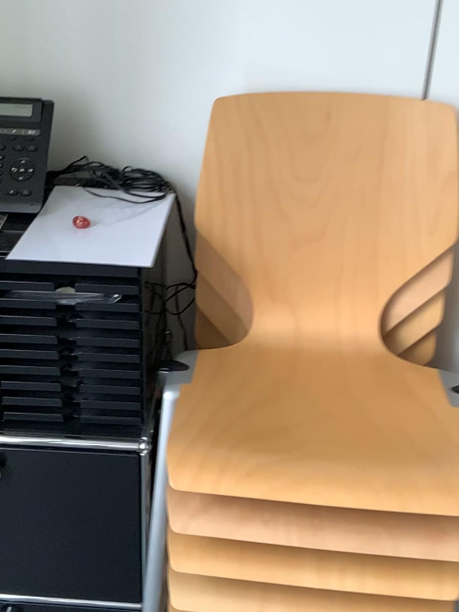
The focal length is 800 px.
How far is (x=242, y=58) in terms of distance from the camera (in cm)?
134

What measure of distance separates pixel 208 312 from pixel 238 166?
28cm

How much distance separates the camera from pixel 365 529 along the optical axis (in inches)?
42.2

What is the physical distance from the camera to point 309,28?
1.30 m

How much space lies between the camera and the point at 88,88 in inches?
55.1

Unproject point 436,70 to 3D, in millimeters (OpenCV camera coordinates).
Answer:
(342, -390, 1313)

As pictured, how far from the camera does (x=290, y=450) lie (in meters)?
1.08

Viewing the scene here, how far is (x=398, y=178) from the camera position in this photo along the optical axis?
1.32 m

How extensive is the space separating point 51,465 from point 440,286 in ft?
2.36

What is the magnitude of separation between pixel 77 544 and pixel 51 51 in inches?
33.3

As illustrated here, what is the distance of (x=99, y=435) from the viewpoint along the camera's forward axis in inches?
50.9

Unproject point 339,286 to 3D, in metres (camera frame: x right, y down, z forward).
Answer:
(0.19, -0.03, 1.38)

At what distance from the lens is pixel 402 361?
1382mm

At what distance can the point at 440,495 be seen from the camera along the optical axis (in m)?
1.05

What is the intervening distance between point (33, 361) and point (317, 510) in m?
0.51

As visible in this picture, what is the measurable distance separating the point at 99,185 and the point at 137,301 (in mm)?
285

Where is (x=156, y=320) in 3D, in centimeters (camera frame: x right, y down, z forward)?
(-15, 3, 158)

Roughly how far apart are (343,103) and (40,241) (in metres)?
0.55
